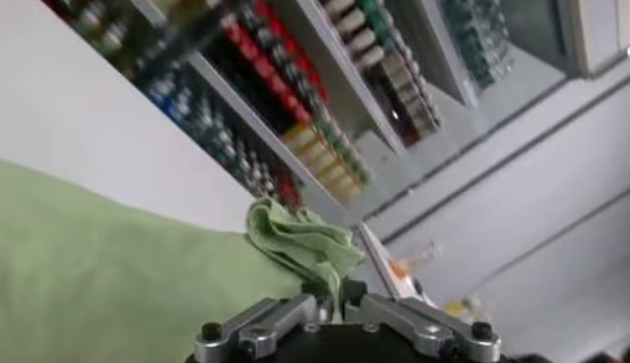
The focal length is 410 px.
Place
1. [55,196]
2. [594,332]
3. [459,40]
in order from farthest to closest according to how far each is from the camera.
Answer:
[594,332] → [459,40] → [55,196]

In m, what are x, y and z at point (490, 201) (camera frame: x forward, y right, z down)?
(2.979, 1.276, 0.145)

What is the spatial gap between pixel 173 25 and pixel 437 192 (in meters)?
2.178

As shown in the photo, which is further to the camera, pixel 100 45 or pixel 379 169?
pixel 379 169

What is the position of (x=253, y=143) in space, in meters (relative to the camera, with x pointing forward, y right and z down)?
(1.663, -0.253, -0.155)

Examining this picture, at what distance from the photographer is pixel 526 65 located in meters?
1.689

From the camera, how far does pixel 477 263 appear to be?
3342 mm

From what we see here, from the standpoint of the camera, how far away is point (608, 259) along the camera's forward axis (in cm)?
375.2

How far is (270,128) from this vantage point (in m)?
1.404

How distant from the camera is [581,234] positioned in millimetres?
3457

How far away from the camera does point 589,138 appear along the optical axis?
2873 mm

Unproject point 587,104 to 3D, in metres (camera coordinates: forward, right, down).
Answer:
(2.710, 1.796, -0.504)

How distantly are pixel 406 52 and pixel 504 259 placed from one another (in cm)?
255.8

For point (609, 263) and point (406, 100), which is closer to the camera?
point (406, 100)

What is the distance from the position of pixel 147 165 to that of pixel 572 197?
11.523ft

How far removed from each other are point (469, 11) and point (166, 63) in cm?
105.5

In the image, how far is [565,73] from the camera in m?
1.612

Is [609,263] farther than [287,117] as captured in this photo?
Yes

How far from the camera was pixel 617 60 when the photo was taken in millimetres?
1580

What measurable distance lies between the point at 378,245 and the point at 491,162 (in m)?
1.605

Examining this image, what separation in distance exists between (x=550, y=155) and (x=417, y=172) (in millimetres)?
1736

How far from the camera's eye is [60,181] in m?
0.279

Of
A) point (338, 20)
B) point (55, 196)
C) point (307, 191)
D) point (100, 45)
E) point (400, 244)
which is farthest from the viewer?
point (400, 244)
